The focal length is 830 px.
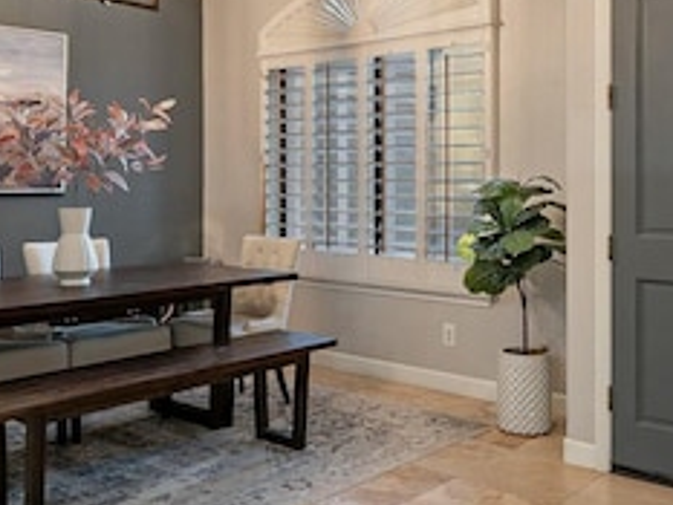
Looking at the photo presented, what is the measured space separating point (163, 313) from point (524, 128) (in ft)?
7.35

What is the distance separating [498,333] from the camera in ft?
15.7

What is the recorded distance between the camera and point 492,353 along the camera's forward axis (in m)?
4.84

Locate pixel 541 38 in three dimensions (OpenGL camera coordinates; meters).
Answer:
(1.13, 1.17, -4.40)

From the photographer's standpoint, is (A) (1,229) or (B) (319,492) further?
(A) (1,229)

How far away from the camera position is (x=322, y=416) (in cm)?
461

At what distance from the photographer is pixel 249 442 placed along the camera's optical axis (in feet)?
13.8

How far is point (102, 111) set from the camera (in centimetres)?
576

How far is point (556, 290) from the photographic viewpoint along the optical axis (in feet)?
14.7

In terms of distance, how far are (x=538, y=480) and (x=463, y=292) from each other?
1464 mm

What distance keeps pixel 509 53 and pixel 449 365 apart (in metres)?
1.88

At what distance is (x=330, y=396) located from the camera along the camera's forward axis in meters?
5.03

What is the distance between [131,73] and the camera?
5.91 meters

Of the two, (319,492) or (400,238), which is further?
(400,238)

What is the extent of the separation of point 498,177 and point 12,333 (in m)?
2.64

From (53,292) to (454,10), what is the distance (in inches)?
106

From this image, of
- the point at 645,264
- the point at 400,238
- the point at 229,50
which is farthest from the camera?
the point at 229,50

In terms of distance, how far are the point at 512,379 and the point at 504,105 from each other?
1.52 meters

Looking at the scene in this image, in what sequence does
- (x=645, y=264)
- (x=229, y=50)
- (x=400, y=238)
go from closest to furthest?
(x=645, y=264) → (x=400, y=238) → (x=229, y=50)

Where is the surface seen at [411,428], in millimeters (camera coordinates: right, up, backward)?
(402, -893, -4371)

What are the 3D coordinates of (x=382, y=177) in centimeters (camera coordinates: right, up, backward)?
(31, 49, -524)

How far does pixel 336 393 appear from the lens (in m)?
5.09
